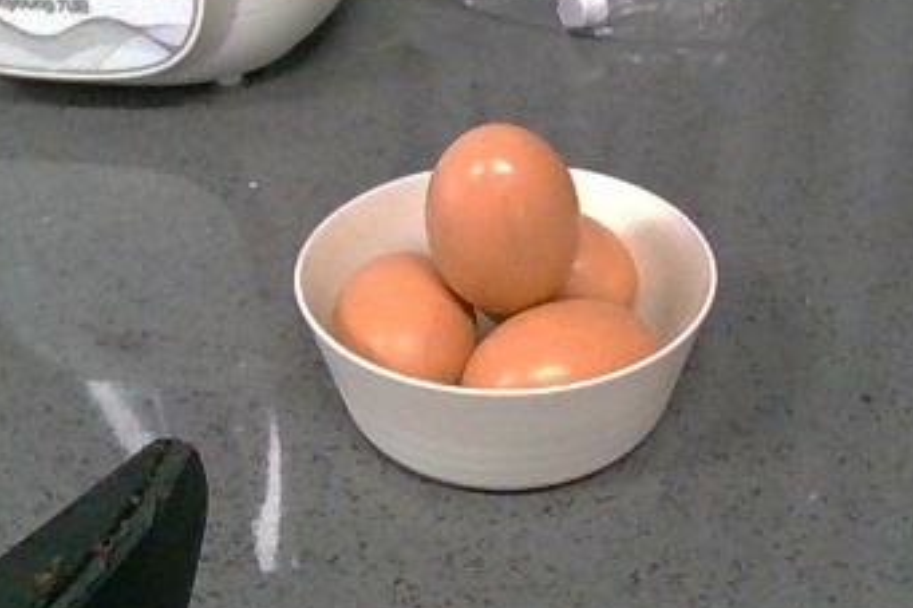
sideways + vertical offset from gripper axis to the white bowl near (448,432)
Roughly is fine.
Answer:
Left by 3cm, down by 11cm
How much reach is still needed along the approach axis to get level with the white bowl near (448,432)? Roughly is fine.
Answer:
Approximately 14cm
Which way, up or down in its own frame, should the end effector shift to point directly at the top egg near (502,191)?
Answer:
Down
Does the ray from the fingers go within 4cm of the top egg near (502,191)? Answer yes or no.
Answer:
No
